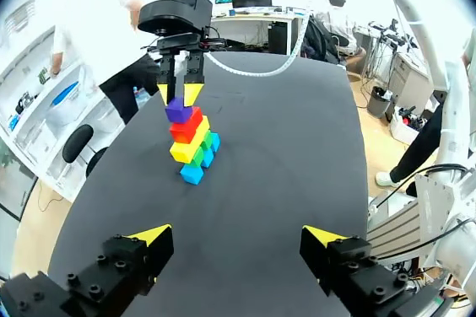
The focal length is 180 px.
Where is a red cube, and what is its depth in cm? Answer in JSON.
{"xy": [183, 131], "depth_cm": 26.2}
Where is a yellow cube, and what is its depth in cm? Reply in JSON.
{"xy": [181, 151], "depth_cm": 27.8}
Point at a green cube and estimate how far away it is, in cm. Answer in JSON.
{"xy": [198, 157], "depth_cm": 31.8}
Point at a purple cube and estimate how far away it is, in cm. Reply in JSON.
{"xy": [178, 113], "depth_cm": 24.9}
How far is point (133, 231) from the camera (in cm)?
29.0
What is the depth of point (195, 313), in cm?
20.0
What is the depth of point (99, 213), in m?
0.32
